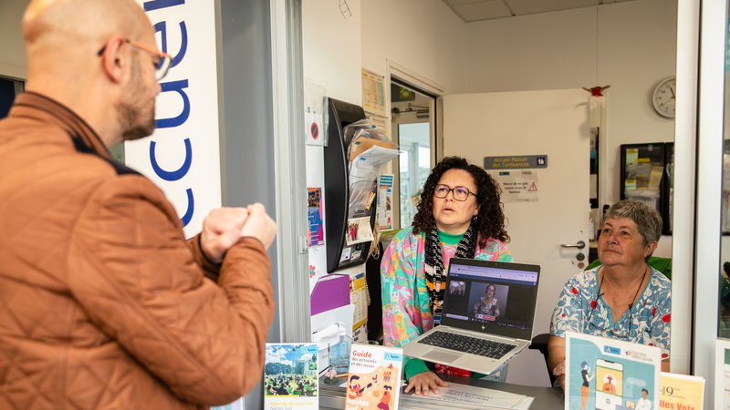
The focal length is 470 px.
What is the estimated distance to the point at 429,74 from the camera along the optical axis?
356 centimetres

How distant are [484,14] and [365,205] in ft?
9.80

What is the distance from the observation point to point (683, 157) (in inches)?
39.9

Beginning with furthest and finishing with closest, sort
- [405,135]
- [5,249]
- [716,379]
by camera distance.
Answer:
[405,135] > [716,379] > [5,249]

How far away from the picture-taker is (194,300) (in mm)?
584

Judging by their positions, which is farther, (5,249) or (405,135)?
(405,135)

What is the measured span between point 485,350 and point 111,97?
3.61 ft

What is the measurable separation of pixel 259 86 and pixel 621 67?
11.8 feet

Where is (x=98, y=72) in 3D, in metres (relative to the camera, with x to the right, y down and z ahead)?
(-0.35, -0.18, 0.62)

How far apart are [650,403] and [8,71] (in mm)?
2582

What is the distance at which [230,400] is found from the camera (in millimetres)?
648

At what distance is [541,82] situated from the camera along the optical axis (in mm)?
4176

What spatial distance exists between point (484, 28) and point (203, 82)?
12.0 feet

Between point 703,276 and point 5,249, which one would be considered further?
point 703,276

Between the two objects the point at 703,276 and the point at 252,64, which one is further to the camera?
the point at 252,64

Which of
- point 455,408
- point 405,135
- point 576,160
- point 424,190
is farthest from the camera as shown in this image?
point 405,135

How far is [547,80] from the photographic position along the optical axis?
4.16 metres

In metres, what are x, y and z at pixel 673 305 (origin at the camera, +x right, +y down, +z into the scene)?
(0.68, 0.22, 1.04)

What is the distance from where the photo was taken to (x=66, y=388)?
560mm

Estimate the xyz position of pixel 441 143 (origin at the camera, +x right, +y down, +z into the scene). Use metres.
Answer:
(0.64, -0.52, 3.94)

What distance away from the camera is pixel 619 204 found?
1.95m

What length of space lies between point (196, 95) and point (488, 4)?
332 centimetres

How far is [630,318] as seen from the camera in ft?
5.51
